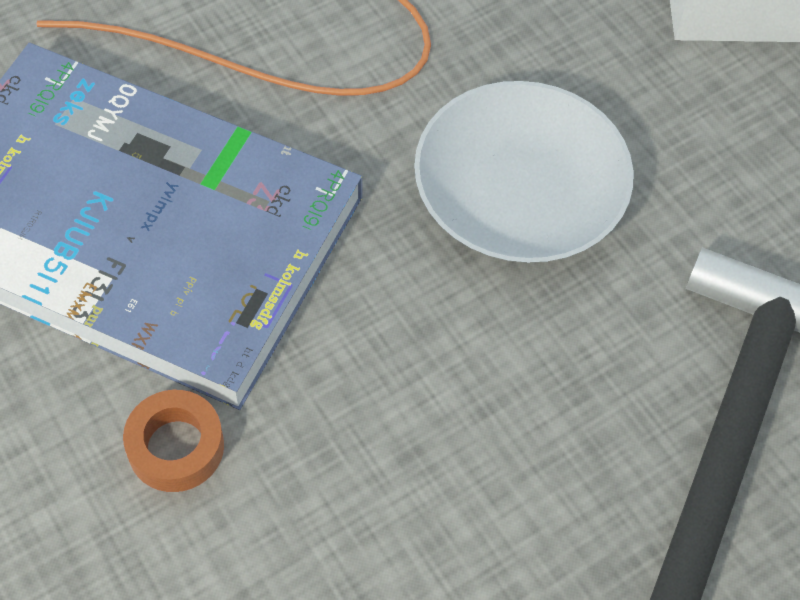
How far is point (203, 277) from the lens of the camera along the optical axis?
0.817 m

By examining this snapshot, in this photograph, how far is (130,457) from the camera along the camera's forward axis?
767 millimetres

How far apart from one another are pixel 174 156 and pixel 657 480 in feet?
1.146

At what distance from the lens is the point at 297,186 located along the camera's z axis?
33.44 inches

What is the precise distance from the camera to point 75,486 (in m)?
0.778

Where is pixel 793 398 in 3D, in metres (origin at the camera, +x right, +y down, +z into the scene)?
(0.230, 0.058, 0.816)

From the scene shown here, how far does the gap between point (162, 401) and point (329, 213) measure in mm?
153

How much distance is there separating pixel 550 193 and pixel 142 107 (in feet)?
0.860

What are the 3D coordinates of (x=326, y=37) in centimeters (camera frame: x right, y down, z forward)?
(-5.0, -17.7, 93.9)

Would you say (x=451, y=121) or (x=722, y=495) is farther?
(x=451, y=121)

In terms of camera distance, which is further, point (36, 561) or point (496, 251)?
point (496, 251)

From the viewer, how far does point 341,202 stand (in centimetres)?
84.5

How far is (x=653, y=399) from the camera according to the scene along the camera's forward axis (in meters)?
0.813

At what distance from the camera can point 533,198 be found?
2.871ft

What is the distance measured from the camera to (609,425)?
0.805m

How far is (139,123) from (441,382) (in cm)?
25.1

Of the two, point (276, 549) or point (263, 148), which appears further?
point (263, 148)
